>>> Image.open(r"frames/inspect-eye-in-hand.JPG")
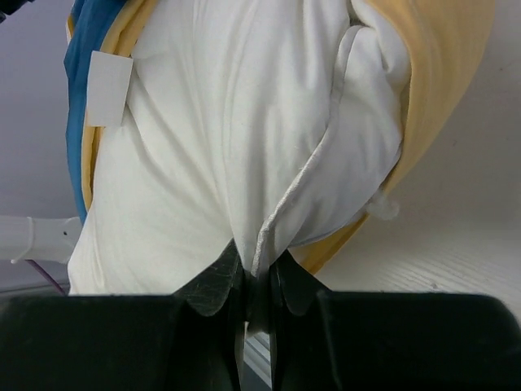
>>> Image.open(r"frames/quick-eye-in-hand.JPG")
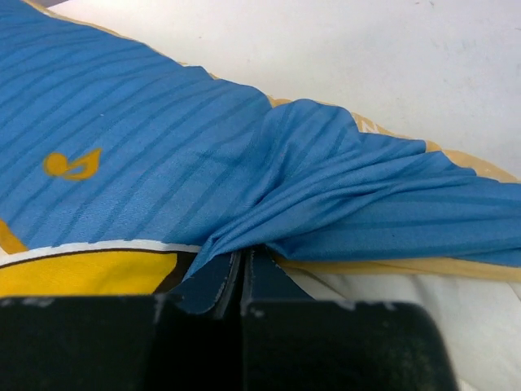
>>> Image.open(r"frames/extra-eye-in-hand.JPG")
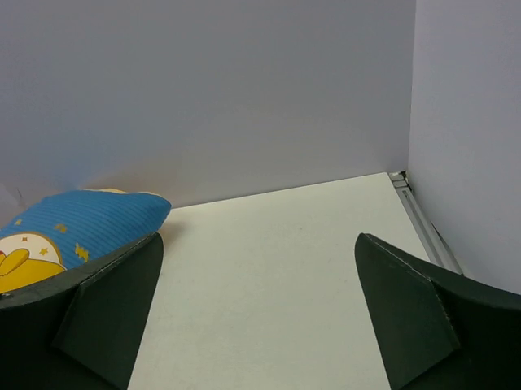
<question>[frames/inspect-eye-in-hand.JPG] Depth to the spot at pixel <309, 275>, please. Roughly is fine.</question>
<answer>It's roughly 9 centimetres from the lens.</answer>
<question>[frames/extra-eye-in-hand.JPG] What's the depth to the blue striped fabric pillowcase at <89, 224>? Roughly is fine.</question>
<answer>It's roughly 72 centimetres from the lens.</answer>
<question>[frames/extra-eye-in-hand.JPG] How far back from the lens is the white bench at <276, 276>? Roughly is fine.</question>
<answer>I'd say 70 centimetres.</answer>
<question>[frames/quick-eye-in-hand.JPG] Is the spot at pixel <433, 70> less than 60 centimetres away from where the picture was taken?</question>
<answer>Yes</answer>
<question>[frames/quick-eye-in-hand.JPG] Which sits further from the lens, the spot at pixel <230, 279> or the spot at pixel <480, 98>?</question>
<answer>The spot at pixel <480, 98>, I'd say.</answer>
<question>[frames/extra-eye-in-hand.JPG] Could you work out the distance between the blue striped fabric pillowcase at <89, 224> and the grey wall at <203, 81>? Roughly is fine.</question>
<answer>roughly 41 centimetres</answer>
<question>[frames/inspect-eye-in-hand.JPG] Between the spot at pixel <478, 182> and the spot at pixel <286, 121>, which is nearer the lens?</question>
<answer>That would be the spot at pixel <286, 121>.</answer>
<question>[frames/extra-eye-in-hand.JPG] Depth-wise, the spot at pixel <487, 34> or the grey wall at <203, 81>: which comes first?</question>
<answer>the spot at pixel <487, 34></answer>
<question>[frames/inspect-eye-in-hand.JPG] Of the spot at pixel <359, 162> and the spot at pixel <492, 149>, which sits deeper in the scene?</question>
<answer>The spot at pixel <492, 149> is the farther one.</answer>
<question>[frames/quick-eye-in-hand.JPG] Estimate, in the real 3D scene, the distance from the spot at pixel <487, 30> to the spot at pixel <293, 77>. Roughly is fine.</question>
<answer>The distance is about 22 centimetres.</answer>
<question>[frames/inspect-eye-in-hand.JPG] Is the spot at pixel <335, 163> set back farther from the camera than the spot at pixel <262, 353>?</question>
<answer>No</answer>
